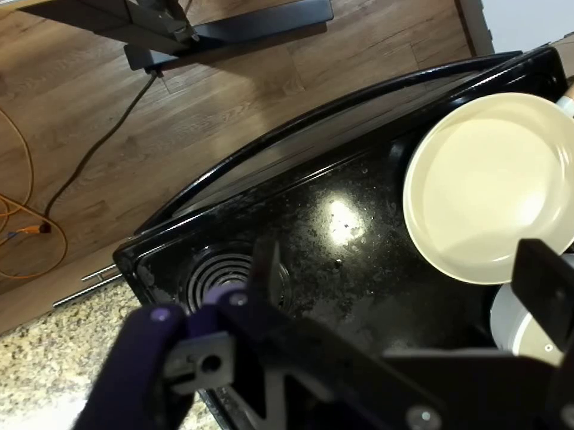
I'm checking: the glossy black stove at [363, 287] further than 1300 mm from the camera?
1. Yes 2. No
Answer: 2
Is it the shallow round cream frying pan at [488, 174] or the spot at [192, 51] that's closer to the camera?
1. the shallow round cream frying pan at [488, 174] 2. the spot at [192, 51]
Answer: 1
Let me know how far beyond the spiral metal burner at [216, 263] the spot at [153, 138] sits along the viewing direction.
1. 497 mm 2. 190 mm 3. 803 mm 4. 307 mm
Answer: 3
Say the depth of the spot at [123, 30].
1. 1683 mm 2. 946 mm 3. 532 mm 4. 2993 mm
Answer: 2
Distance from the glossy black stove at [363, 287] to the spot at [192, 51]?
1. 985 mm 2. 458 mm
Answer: 1
